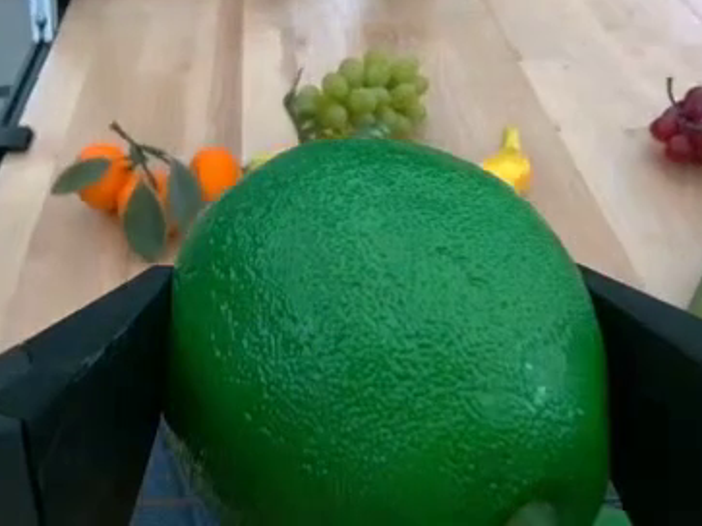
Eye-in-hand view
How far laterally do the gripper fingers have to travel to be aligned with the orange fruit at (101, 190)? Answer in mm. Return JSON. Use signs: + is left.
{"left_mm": 138}
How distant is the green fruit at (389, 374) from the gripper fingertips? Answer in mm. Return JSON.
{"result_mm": 40}
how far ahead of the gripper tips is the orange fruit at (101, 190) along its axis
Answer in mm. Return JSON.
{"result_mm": 274}
